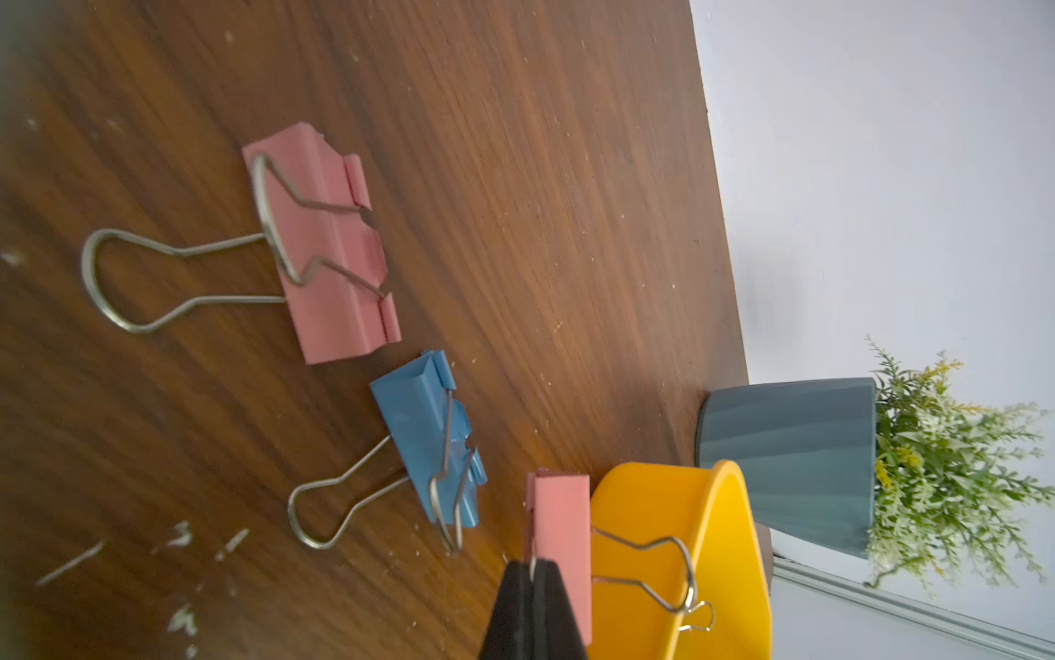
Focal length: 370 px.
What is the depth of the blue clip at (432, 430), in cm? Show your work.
Real size ~ 5.3 cm
Edges: (404, 365), (474, 526)
Size in the image = sqrt((474 - 404)**2 + (526 - 365)**2) = 176 px
Distance = focal length * real size / size in the image = 370 * 5.3 / 176 = 11.1 cm
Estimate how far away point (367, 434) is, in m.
0.117
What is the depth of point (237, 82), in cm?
9.1
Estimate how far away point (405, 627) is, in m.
0.127
